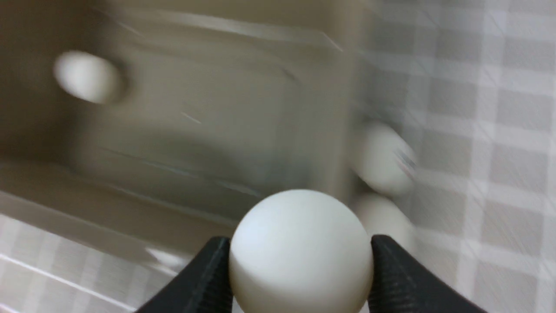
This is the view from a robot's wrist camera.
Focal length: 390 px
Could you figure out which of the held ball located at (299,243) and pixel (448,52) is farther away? Pixel (448,52)
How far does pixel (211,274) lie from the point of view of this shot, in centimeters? 9.3cm
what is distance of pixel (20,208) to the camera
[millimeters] 263mm
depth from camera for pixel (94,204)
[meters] 0.294m
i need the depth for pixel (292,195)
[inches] 4.2in
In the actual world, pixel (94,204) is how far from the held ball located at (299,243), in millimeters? 246mm
